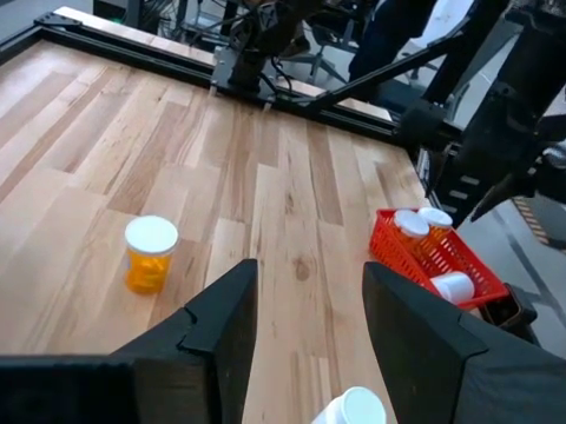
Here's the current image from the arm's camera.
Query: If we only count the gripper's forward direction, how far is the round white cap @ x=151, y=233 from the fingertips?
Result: 21.5 centimetres.
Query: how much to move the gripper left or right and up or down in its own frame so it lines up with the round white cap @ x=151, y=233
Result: 12.5 centimetres to the left, 7.5 centimetres down.
